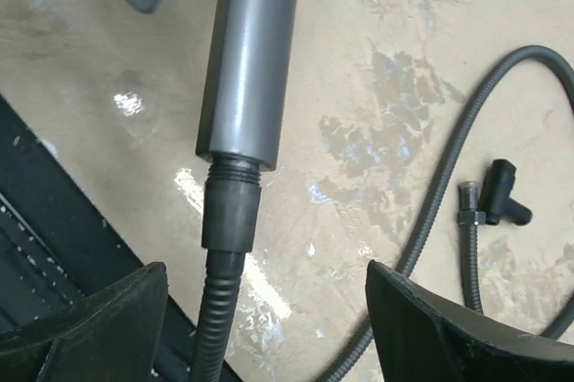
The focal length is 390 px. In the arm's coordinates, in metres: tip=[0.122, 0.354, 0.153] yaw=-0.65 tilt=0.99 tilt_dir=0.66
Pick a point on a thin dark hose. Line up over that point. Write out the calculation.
Thin dark hose: pixel (220, 292)
Spot straight below the gripper: (195, 259)
Error right in the picture: about -0.014 m (measured in the arm's xy plane; from this camera angle, the point appears right of the landing spot)
Error up in the picture: about -0.009 m
Picture right, in the arm's axes = (cos(yaw), sin(yaw)) = (cos(-0.65), sin(-0.65)) = (0.796, -0.605)
Picture up, in the arm's axes = (-sin(yaw), cos(yaw)) = (0.605, 0.796)
Move = error right * picture right + error up * picture up = -0.014 * (0.796, -0.605) + (-0.009) * (0.605, 0.796) = (-0.017, 0.001) m
New position = tip + move = (0.122, 0.354) + (-0.017, 0.001) = (0.105, 0.355) m
Distance to move = sqrt((-0.017)^2 + 0.001^2) = 0.017 m
Lined up before the move (within 0.02 m)? 0.017 < 0.02, so yes
